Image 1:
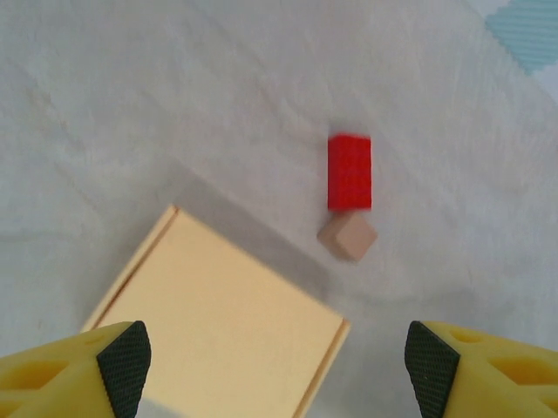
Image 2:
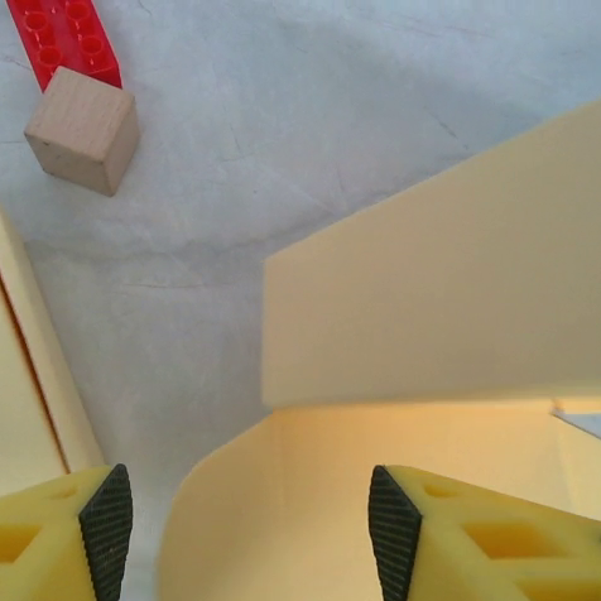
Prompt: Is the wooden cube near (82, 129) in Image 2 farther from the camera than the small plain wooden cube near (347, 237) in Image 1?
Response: no

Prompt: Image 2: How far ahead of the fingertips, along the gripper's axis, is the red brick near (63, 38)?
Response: 15.0 centimetres

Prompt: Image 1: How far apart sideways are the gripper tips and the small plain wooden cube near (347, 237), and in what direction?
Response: right 5.6 centimetres

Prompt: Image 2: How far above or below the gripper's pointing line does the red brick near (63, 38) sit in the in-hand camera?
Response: up 8.2 centimetres

